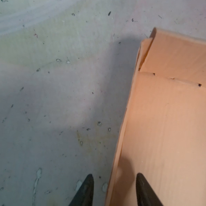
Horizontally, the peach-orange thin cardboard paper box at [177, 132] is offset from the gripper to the right.
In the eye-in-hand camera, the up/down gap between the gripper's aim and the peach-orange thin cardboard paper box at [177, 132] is 2.2 centimetres up.
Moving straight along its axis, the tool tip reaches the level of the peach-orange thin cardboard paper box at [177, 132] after 2.7 centimetres.
